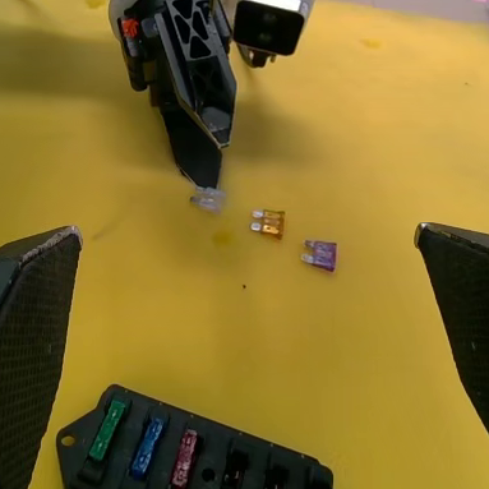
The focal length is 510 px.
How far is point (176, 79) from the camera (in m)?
0.260
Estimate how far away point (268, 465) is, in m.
0.176
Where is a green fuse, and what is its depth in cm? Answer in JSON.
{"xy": [104, 433], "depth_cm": 17.5}
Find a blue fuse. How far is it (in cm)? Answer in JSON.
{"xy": [144, 446], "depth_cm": 17.1}
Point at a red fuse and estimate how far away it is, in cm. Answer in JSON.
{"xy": [183, 460], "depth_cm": 16.8}
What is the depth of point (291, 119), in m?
0.360
